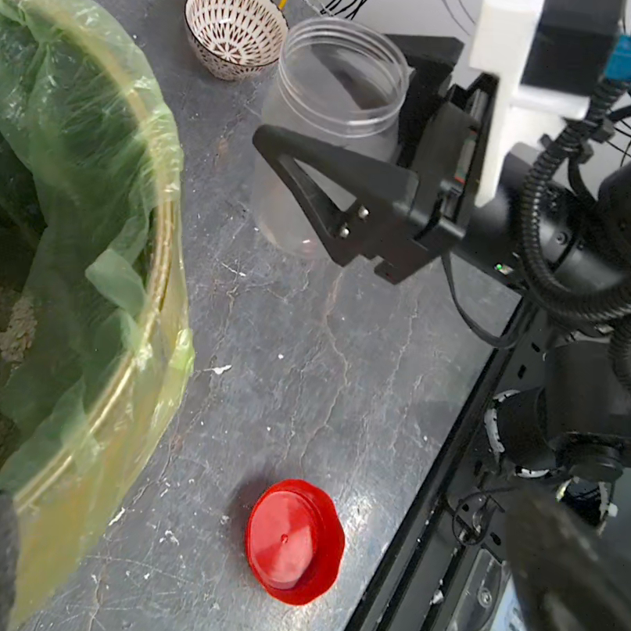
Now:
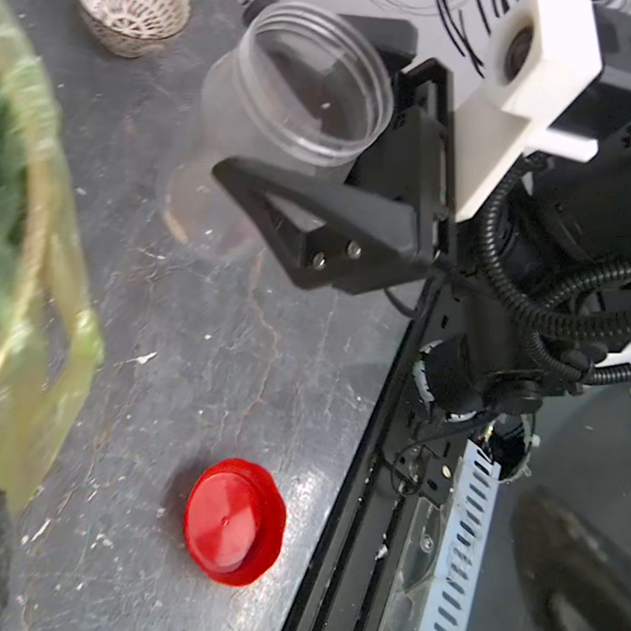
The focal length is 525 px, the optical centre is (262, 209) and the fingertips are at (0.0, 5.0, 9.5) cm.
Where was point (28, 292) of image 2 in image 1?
[152, 319]
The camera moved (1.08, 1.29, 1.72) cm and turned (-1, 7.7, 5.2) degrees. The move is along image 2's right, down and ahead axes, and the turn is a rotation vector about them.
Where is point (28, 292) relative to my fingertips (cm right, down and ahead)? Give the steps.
Match in image 1: (152, 319)
Lens distortion: small
With the camera's turn undone = (152, 319) rotated by (1, -7.7, -5.2) degrees = (87, 326)
Shift in x = 87 - 28 = 59 px
Pixels from centre = 87 - 262 = -175 px
Depth = (focal length × move right - pixels from centre × move ahead) / shift = (525 × 1.08 - (-175) × 1.72) / 59 = (567 - (-301)) / 59 = 868 / 59 = 14.7 cm
Right of the camera = (x - centre x) × depth / focal length = (28 - 262) × 14.7 / 525 = -6.6 cm
Down from the camera = (y - centre y) × depth / focal length = (292 - 209) × 14.7 / 525 = 2.3 cm
From the fingertips = (right, down, depth) - fingertips = (-6.6, 2.3, 14.7) - (0.0, 5.0, 9.5) = (-6.6, -2.7, 5.2) cm
Between the fingers? no
